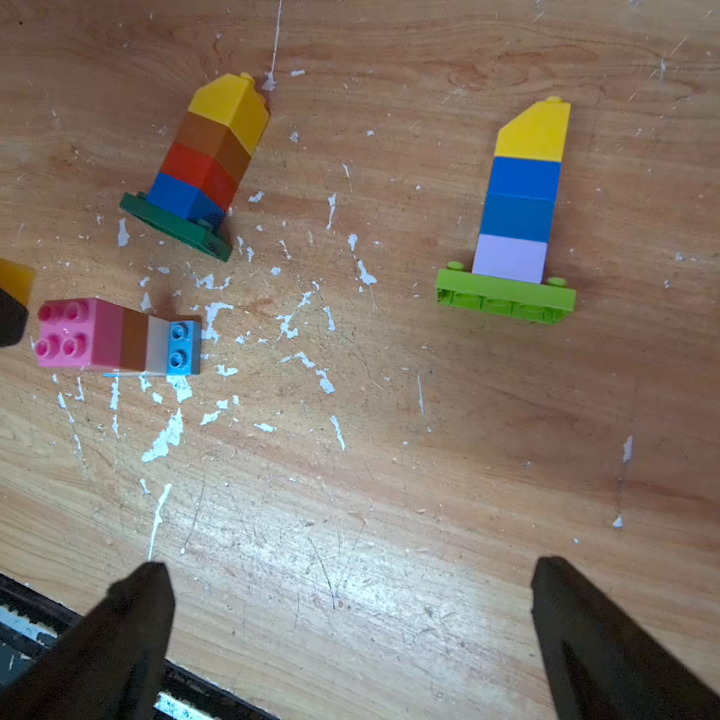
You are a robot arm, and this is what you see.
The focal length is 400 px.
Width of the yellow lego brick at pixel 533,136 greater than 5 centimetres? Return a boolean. false
